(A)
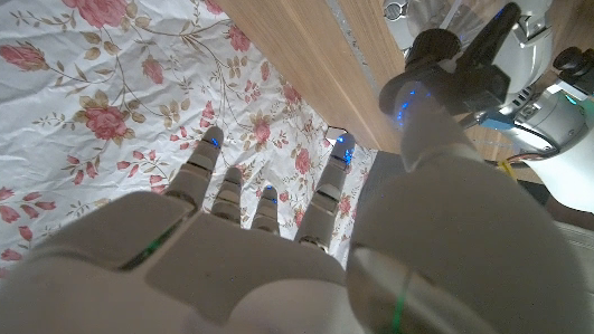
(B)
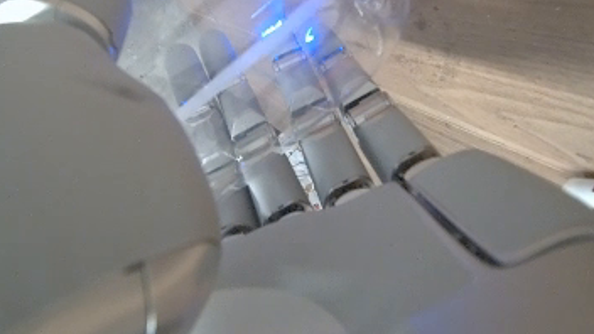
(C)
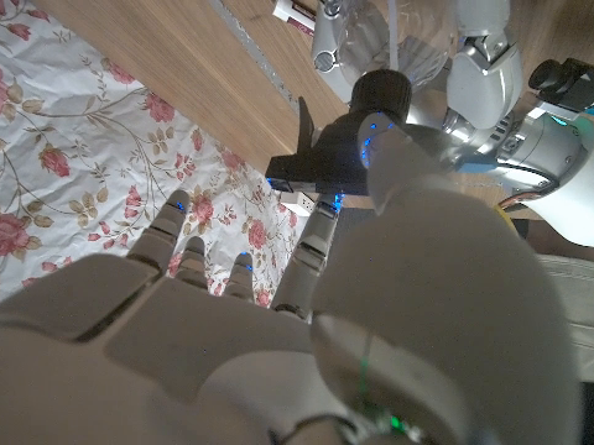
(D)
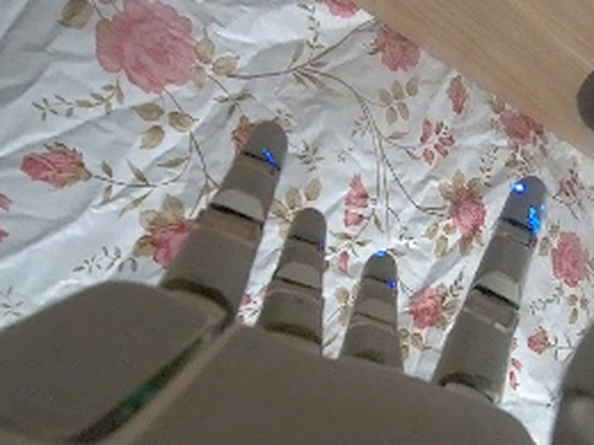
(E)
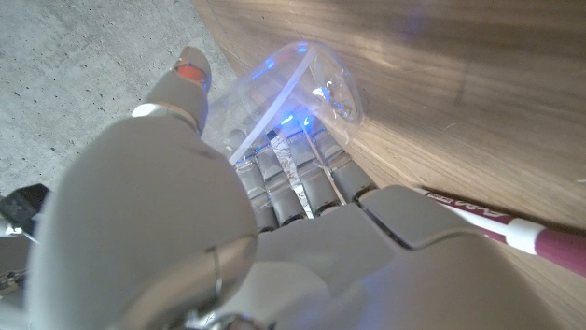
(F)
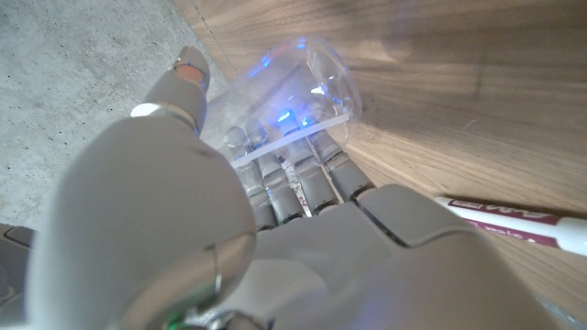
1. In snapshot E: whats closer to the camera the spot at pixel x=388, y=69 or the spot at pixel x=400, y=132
Pretty sure it's the spot at pixel x=388, y=69.
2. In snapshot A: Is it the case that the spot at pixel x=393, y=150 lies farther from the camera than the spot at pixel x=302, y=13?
yes
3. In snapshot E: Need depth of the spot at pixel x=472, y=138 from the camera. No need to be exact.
0.13 m or so.
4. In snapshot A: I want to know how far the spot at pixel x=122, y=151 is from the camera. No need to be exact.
Close to 0.44 m.
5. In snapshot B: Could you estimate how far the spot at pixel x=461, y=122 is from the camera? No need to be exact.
The depth is 0.24 m.
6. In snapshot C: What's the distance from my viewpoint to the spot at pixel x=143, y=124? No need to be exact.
That's 0.49 m.
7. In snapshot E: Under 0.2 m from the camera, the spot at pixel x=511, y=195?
yes
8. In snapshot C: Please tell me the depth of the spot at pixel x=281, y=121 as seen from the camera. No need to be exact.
0.53 m or so.
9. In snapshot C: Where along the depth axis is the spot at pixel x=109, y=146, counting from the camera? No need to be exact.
About 0.45 m.
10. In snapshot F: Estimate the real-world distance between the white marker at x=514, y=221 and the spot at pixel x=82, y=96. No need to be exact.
I get 0.88 m.
